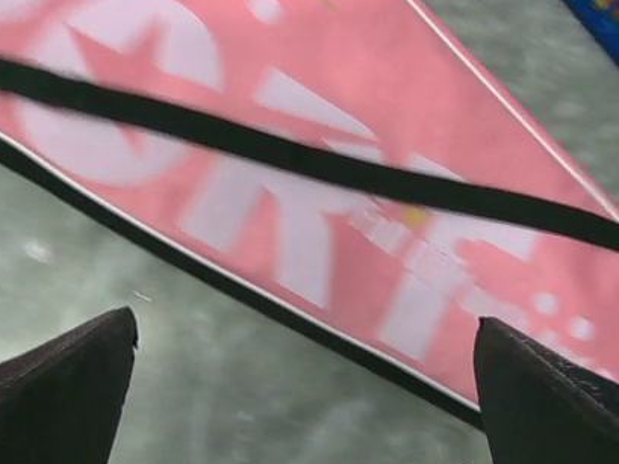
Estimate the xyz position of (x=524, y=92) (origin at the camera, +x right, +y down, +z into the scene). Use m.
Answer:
(0.140, -0.090, 0.384)

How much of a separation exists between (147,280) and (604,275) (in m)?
0.25

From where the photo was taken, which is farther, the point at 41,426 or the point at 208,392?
the point at 208,392

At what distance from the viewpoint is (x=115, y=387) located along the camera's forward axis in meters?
0.14

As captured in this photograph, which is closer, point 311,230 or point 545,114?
point 311,230

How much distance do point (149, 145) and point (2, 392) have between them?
220 mm

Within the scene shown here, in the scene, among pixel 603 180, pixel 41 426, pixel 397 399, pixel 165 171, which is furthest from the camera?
pixel 603 180

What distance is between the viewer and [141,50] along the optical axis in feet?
1.01

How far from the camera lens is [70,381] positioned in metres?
0.11

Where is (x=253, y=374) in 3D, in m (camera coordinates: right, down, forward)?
(-0.030, 0.076, 0.312)

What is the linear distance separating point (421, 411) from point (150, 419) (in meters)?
0.15

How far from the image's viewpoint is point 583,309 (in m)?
0.32

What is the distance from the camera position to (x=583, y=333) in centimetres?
31.6

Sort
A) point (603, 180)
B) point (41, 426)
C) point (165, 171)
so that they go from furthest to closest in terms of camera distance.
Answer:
1. point (603, 180)
2. point (165, 171)
3. point (41, 426)

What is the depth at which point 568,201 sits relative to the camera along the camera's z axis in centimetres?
32.9

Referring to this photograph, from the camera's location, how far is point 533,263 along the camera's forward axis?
31.9cm

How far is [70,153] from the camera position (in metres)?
0.29

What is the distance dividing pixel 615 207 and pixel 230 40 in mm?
235

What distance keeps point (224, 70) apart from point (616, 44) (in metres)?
0.27

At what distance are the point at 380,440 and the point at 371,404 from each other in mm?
20

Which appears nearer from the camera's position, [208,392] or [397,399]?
[208,392]

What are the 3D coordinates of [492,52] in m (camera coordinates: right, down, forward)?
(0.119, -0.117, 0.385)

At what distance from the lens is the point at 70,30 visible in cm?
30.3
